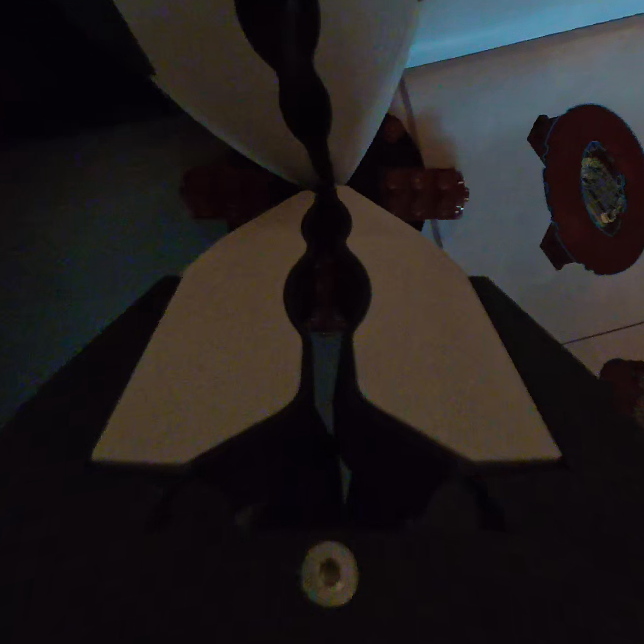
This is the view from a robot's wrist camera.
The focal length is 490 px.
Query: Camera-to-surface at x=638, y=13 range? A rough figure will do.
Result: Around 6 inches.
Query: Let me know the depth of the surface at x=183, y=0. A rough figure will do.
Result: Looks like 3 inches.
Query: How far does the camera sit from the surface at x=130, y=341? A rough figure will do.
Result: Somewhere near 3 inches.
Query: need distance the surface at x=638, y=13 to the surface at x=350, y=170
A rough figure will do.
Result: About 5 inches.
